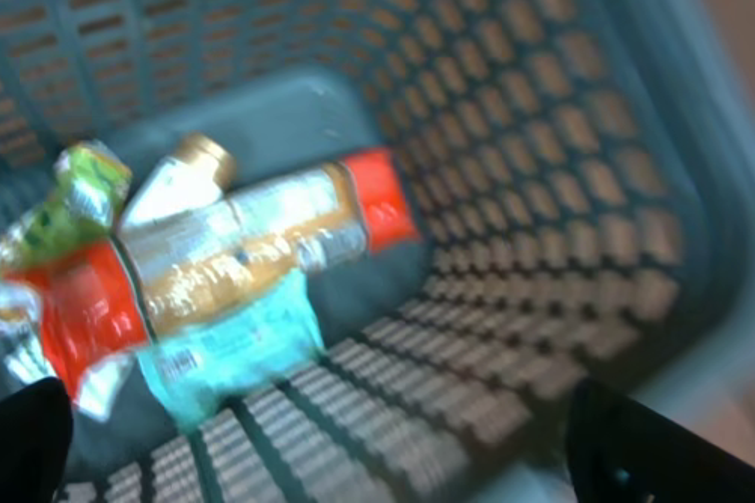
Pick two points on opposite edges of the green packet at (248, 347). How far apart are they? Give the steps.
True size ≈ 13.1 cm
Edge pixels: (154, 395), (314, 314)
Apparent size = sqrt((314 - 154)^2 + (395 - 314)^2) = 179 px
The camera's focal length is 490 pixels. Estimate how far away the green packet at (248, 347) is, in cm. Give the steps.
Distance = focal length * true size / apparent size = 490 * 13.1 / 179 = 35.9 cm
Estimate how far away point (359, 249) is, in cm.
41.0
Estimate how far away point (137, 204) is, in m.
0.346
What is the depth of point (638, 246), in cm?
25.6
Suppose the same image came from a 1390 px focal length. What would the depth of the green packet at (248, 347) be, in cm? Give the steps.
Distance = focal length * true size / apparent size = 1390 * 13.1 / 179 = 101.7 cm
